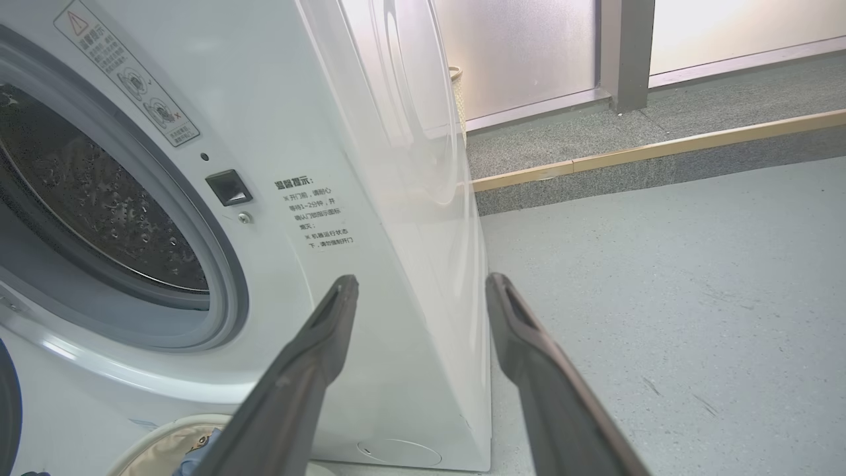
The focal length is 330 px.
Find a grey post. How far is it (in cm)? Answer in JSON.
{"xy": [626, 18], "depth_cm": 83.5}
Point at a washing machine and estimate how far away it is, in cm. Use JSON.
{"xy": [156, 296], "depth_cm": 42.1}
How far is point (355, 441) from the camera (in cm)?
41.4
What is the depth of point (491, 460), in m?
0.466
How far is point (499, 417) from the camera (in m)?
0.512
